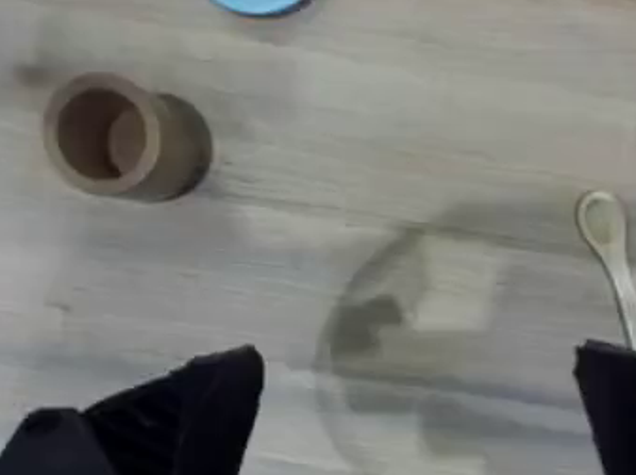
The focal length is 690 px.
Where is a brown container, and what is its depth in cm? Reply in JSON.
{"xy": [127, 132], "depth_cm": 39.3}
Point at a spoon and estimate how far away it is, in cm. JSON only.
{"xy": [601, 208], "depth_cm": 39.2}
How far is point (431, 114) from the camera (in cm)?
38.8
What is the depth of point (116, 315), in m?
0.399
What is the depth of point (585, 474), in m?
0.410
